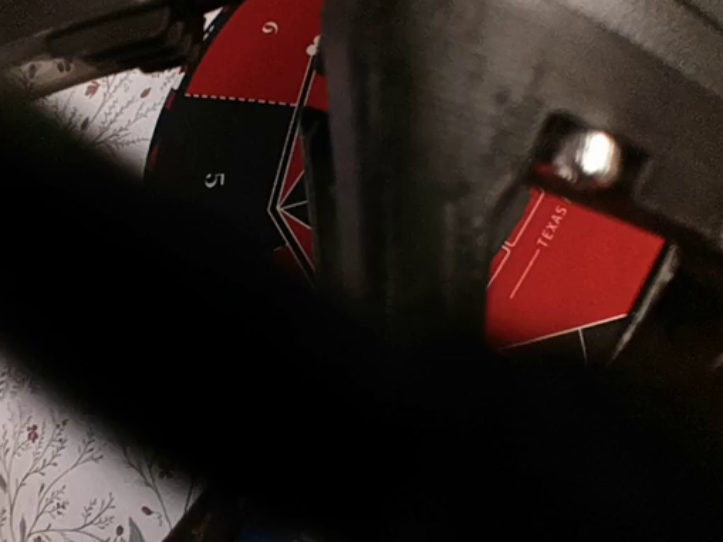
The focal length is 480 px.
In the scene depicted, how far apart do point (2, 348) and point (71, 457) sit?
114mm

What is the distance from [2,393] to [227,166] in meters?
0.260

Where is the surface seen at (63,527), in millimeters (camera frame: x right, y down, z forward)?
(-213, 186, 270)

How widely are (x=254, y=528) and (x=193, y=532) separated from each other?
0.039 ft

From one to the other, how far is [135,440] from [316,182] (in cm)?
23.5

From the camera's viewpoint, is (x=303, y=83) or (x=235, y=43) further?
(x=235, y=43)

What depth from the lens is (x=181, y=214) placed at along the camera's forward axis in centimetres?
28.7

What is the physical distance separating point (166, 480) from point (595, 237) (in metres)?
0.279

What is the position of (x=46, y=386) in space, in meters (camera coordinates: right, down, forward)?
(-0.227, 0.084, 0.292)

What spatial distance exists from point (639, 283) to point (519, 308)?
6.6 centimetres

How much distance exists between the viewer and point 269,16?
11.94 inches

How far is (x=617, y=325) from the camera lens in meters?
0.219

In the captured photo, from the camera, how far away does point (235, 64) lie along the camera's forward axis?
30.1 cm

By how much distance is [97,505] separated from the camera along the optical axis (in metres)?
0.267

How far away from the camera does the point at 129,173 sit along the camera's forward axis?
0.306 m

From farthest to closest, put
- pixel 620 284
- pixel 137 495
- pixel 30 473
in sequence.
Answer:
pixel 30 473 > pixel 137 495 > pixel 620 284

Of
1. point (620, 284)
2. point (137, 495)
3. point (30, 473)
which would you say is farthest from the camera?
point (30, 473)

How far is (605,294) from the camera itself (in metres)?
0.223

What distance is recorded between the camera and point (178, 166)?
11.62 inches

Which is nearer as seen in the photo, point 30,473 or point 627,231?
point 627,231

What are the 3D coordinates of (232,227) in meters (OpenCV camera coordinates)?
(-0.076, -0.025, 0.276)

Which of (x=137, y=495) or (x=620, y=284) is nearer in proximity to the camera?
(x=620, y=284)

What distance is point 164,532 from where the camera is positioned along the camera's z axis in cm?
25.3
